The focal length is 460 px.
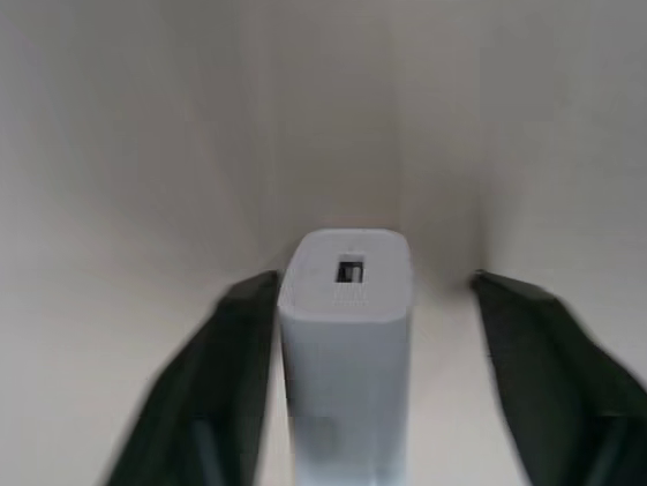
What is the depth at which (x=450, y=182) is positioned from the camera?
9.6 centimetres

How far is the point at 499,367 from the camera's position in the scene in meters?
0.089

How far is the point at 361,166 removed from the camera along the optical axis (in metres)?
0.098

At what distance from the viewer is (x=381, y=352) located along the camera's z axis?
7.9cm

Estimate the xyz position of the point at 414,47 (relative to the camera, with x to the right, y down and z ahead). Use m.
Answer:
(0.017, -0.036, 0.085)

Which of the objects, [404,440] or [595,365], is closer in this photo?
[595,365]

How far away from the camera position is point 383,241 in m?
0.096

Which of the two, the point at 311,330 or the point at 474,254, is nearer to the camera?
the point at 311,330

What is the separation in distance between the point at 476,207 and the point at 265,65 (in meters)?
0.053

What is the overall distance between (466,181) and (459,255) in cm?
1.8

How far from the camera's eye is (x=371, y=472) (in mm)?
89

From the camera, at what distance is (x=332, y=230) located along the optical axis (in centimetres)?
10.2

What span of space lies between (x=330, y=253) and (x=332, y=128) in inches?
1.02

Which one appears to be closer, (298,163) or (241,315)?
(241,315)

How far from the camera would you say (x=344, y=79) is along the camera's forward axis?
0.089 meters

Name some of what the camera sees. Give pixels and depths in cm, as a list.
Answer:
- white charger (346, 365): 8.1 cm

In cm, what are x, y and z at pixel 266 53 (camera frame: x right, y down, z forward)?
(-1.1, -3.7, 8.9)
